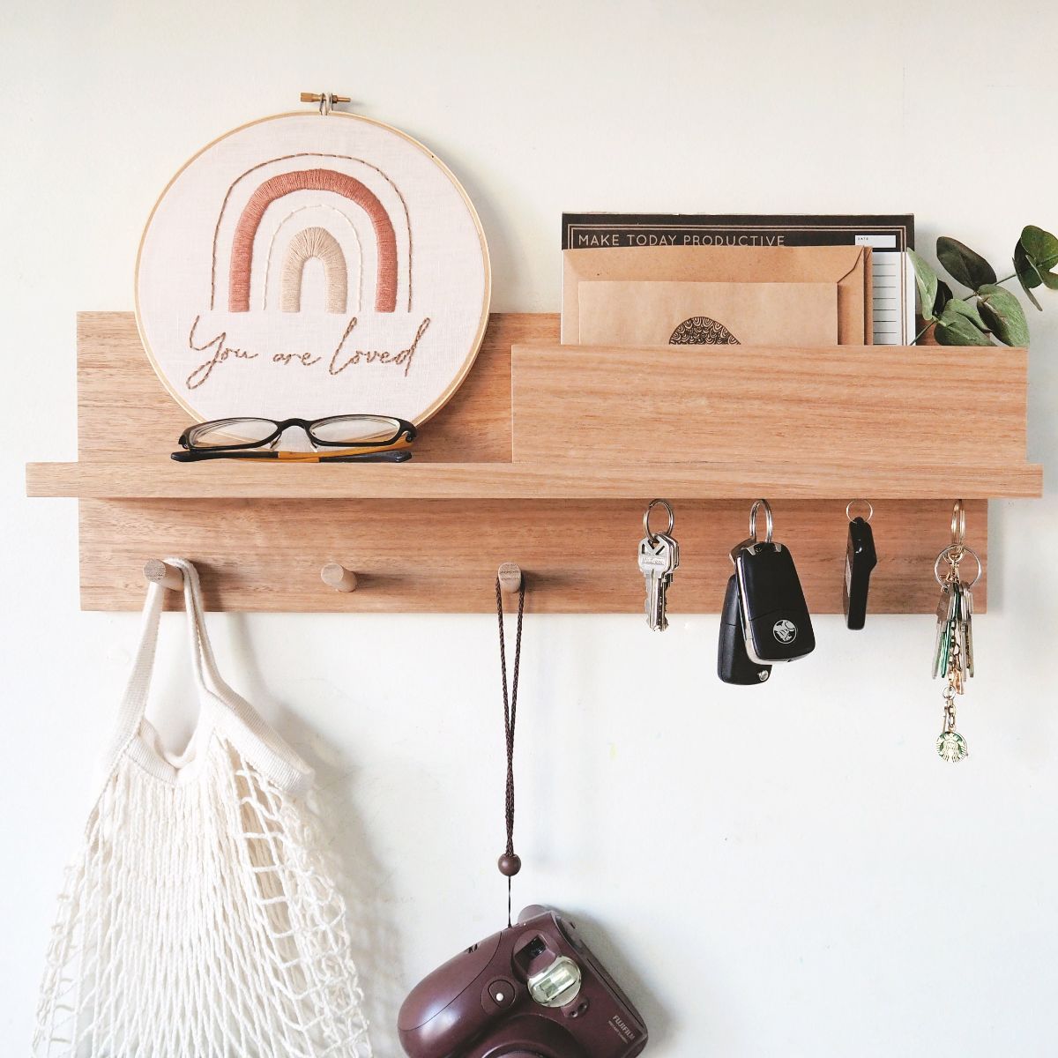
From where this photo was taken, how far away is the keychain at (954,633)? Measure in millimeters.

The camera is 711 millimeters from the keychain at (954,633).

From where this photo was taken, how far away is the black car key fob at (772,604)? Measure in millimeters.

The camera is 671 millimeters from the black car key fob at (772,604).

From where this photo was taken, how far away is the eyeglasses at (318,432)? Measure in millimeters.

The camera is 726 millimeters from the eyeglasses at (318,432).

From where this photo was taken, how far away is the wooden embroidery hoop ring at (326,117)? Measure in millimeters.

The camera is 739 millimeters from the wooden embroidery hoop ring at (326,117).

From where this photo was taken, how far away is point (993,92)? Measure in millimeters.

The camera is 764 millimeters from point (993,92).

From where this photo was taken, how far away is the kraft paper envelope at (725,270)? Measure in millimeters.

The camera is 716 millimeters from the kraft paper envelope at (725,270).

